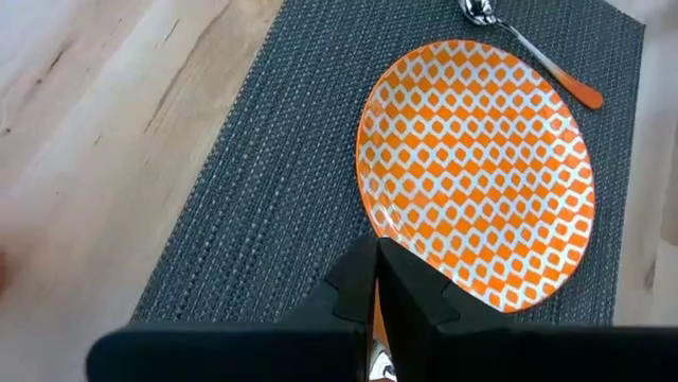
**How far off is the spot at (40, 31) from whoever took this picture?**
about 21.5 cm

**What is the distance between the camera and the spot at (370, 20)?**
about 28.3 cm

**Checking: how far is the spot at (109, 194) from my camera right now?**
about 20.9 cm

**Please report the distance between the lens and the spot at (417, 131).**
about 26.2 cm

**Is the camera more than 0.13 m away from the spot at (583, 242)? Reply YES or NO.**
YES

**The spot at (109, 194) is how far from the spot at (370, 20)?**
about 23.2 cm

